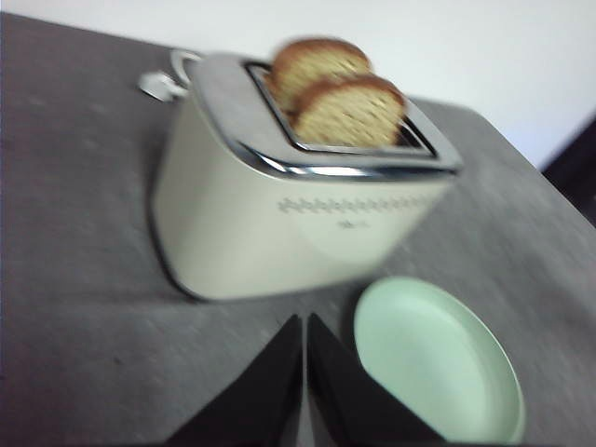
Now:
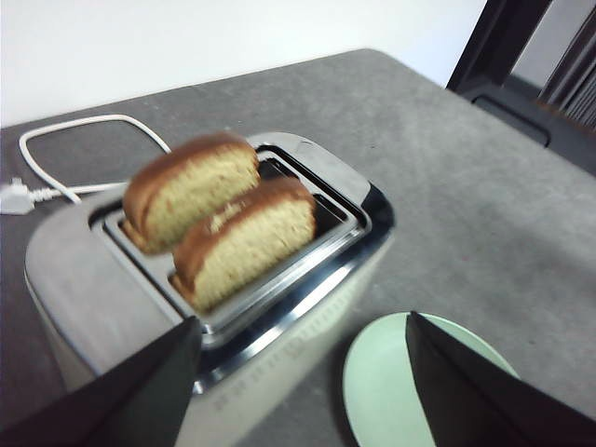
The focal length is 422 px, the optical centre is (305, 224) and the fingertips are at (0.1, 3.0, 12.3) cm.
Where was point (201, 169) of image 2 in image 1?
[333, 59]
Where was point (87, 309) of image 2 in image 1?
[226, 97]
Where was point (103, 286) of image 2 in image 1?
[240, 94]
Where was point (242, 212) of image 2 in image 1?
[358, 82]
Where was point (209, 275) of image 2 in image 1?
[315, 118]
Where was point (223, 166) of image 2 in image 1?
[348, 67]
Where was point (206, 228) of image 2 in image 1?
[329, 81]
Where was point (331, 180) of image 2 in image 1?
[419, 125]
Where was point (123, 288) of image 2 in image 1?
[252, 100]
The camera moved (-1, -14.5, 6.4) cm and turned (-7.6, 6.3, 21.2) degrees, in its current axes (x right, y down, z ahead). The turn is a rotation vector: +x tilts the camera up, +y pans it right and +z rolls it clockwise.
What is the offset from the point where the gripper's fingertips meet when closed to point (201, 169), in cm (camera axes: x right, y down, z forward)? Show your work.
Match in image 1: (333, 59)
Lens distortion: small
Corrected for the turn = (333, 59) rotated by (7.6, -6.3, -21.2) degrees = (211, 0)
Shift in y = 0 - 169 = -169 px
Pixels from centre = 0 - 224 = -224 px
Depth = (focal length * move down - pixels from centre * move ahead) / shift = (422 * (-14.5) - (-224) * 6.4) / (-169) = (-6119 - (-1433.6)) / (-169) = -4685.4 / (-169) = 27.7 cm
Right of the camera = (x - centre x) * depth / focal length = (201 - 305) * 27.7 / 422 = -6.8 cm
Down from the camera = (y - centre y) * depth / focal length = (169 - 224) * 27.7 / 422 = -3.6 cm
From the fingertips = (right, down, depth) - fingertips = (-6.8, -3.6, 27.7) - (0.1, 3.0, 12.3) = (-6.9, -6.6, 15.4) cm
Between the fingers? no
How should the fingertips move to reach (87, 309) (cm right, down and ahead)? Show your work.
Match in image 1: (226, 97)
Lens distortion: small
Corrected for the turn = (226, 97) rotated by (7.6, -6.3, -21.2) degrees = (118, 79)
Shift in y = 79 - 309 = -230 px
Pixels from centre = 79 - 224 = -145 px
Depth = (focal length * move down - pixels from centre * move ahead) / shift = (422 * (-14.5) - (-145) * 6.4) / (-230) = (-6119 - (-928)) / (-230) = -5191 / (-230) = 22.6 cm
Right of the camera = (x - centre x) * depth / focal length = (87 - 305) * 22.6 / 422 = -11.7 cm
Down from the camera = (y - centre y) * depth / focal length = (309 - 224) * 22.6 / 422 = 4.6 cm
From the fingertips = (right, down, depth) - fingertips = (-11.7, 4.6, 22.6) - (0.1, 3.0, 12.3) = (-11.8, 1.6, 10.3) cm
Between the fingers? no
